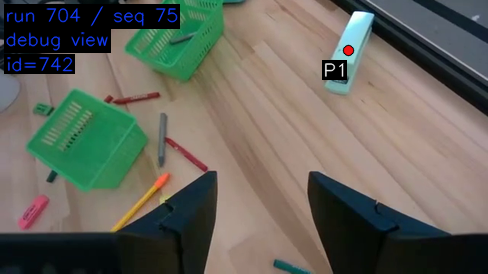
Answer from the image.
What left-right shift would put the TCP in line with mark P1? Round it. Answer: 12 centimeters right
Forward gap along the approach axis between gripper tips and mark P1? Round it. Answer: 23 centimeters
